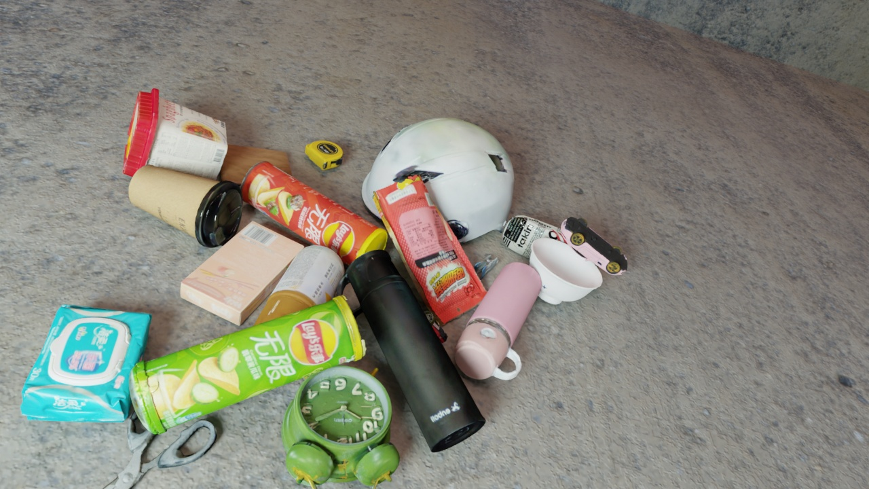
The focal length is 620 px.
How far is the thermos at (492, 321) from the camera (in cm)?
83.9
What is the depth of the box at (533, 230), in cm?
101.0
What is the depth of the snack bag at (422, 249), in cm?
88.1
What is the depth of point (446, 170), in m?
0.949
